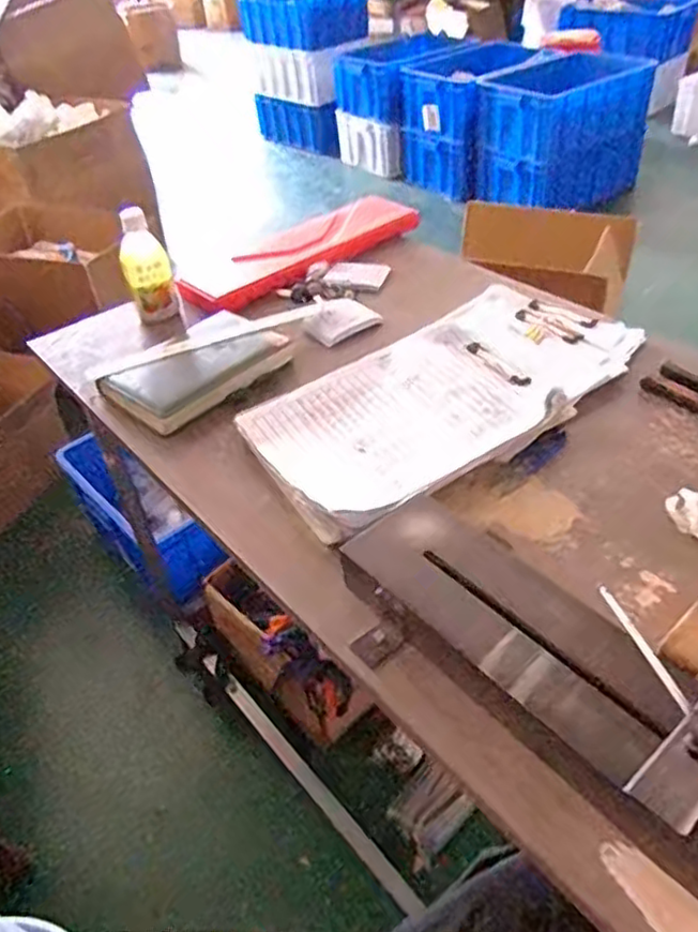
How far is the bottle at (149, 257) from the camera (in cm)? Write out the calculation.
Edge pixels: (126, 206), (164, 320)
Physical span ≈ 16.9 cm
Span in pixels = √((164 - 126)² + (320 - 206)²) = 120 px
Focal length ≈ 700 px
Depth = focal length × physical span / span in pixels = 700 × 16.9 / 120 = 98.6 cm
